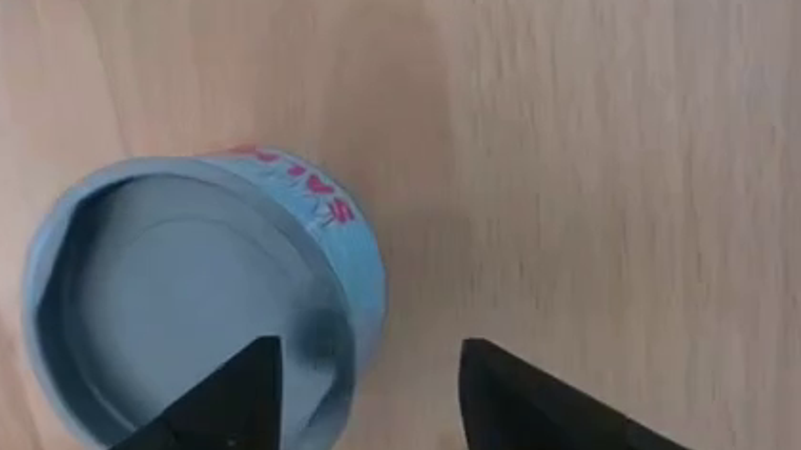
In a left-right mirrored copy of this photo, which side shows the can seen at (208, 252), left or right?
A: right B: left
A
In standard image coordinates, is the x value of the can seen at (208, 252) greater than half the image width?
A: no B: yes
A
